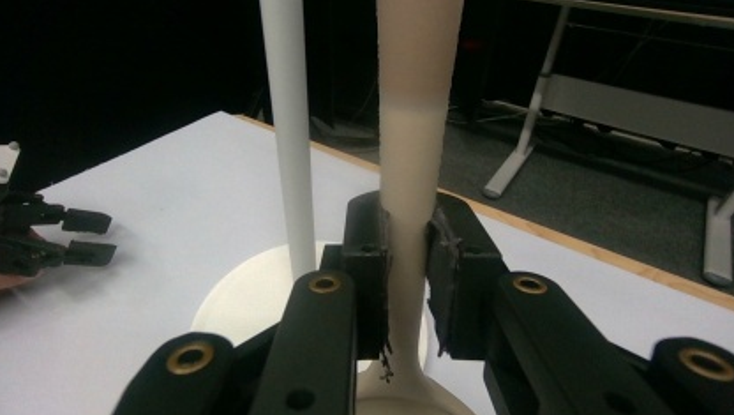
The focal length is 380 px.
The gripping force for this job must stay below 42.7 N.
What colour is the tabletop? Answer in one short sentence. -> The tabletop is white.
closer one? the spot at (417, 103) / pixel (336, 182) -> spot at (417, 103)
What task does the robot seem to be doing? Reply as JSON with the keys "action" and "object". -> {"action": "gripping", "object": "beige handle-like item that widens at the bottom"}
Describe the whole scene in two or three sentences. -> A black gripper is closed around an upright beige item over a table, with a white pole and a round white disc just behind it. Part of another black gripper shows at the left edge. Beyond the table are a dark carpeted floor and the metal legs of other furniture.
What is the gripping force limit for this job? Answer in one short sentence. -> The gripping force must stay below 42.7 N.
